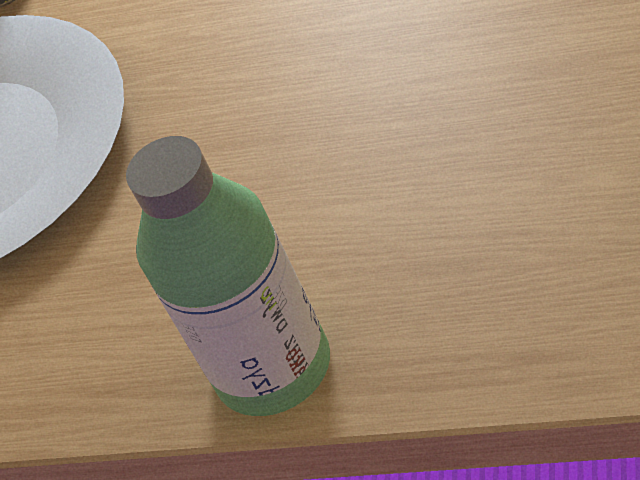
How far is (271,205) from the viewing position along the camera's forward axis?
74.8cm

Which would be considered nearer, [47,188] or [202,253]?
[202,253]

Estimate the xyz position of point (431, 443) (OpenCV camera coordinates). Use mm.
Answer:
(45, 83, 647)

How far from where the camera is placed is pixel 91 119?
805 millimetres

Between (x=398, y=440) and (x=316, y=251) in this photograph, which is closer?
(x=398, y=440)

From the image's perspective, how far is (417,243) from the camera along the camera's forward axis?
707 mm

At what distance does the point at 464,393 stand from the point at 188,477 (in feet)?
0.421

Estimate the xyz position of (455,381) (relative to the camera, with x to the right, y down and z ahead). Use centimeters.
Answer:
(5.6, 5.8, 65.5)

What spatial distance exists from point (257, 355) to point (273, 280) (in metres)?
0.035

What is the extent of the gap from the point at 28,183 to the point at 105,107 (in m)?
0.055

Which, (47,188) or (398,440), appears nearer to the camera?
(398,440)

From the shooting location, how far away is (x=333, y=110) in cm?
77.6

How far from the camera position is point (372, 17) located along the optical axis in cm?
81.1

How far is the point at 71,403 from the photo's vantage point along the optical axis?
2.318 feet

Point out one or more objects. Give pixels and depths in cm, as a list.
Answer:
- bottle (225, 280): 60.5 cm

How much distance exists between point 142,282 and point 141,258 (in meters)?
0.126

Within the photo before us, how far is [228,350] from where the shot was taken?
0.636 meters

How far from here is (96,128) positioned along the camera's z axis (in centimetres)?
79.9
